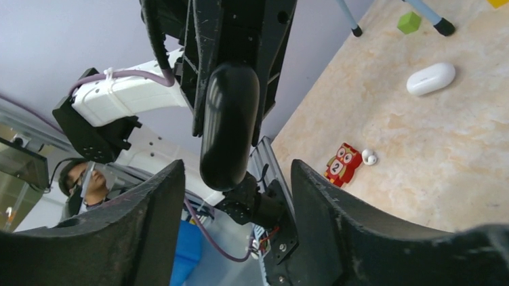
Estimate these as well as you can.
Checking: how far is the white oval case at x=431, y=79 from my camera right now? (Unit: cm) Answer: 41.2cm.
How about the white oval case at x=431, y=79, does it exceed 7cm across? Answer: No.
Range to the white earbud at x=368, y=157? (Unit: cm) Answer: 46.7cm.
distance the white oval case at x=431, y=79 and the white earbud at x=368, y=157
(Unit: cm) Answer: 14.5cm.
